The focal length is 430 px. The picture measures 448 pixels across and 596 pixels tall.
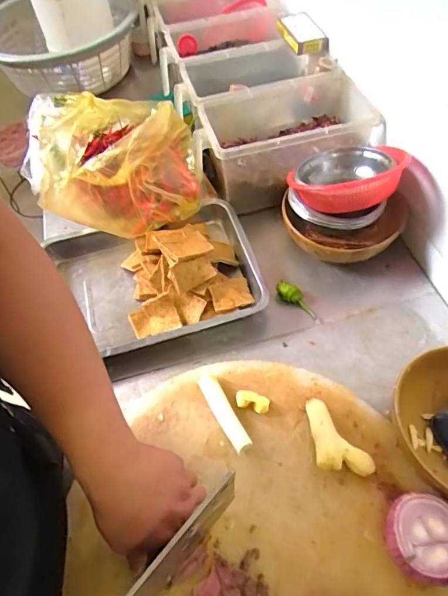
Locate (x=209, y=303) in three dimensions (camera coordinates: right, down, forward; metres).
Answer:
(-0.023, 0.008, 0.649)

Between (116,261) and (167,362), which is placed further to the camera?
(116,261)

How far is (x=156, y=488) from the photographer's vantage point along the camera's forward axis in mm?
397

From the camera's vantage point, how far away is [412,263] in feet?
2.241

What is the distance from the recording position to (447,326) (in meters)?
0.620

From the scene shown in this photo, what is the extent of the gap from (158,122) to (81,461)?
0.492 metres

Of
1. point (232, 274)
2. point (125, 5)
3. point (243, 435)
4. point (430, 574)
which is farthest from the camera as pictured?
point (125, 5)

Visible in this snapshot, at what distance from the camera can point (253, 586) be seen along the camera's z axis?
430mm

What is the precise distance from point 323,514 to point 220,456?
0.132 metres

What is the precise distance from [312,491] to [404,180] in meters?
0.444

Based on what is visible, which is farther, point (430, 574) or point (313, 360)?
point (313, 360)

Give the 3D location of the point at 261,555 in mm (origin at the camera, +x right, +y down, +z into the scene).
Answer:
(40, 278, 464)

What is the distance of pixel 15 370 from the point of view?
0.370 metres

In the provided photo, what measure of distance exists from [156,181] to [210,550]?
0.510 metres

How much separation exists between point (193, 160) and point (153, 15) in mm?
437

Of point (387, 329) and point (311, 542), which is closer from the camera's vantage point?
point (311, 542)

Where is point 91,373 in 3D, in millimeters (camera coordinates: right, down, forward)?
(-118, 68, 384)

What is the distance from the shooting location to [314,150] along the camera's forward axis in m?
0.687

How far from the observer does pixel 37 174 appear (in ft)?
2.969

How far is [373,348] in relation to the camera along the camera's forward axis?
2.001ft

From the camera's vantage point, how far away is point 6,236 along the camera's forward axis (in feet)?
1.153

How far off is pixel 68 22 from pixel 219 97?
0.450 meters

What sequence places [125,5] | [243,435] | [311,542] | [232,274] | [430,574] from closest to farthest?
[430,574] < [311,542] < [243,435] < [232,274] < [125,5]
